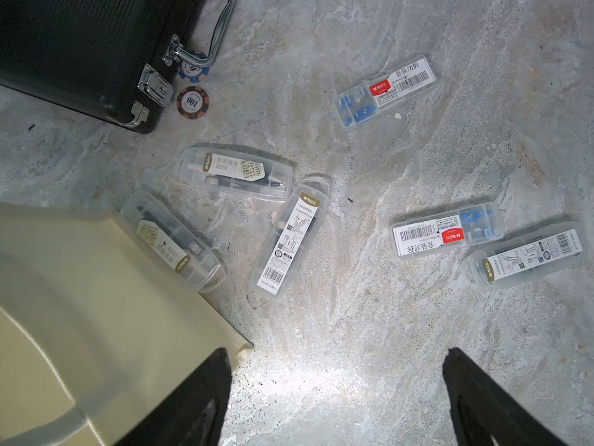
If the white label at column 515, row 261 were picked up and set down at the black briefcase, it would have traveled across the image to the left.
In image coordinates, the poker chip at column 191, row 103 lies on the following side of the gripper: left.
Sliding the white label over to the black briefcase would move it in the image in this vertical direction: up.
